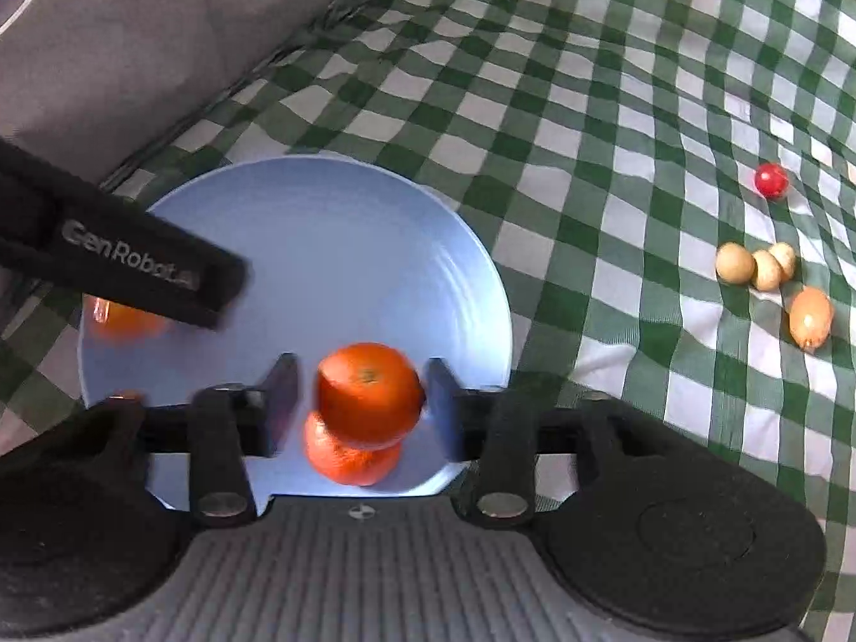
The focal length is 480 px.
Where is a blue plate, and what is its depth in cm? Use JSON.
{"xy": [352, 253], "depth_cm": 24.4}
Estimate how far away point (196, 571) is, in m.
0.044
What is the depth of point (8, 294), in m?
0.211
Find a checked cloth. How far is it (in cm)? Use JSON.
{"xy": [602, 23], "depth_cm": 41.2}
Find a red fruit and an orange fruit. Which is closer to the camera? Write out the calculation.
Red fruit: pixel (765, 175), depth ≈ 28.3 cm
Orange fruit: pixel (369, 390), depth ≈ 12.2 cm
Compare the depths: 12.2 < 28.3
Closer: orange fruit
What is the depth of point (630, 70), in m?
0.375
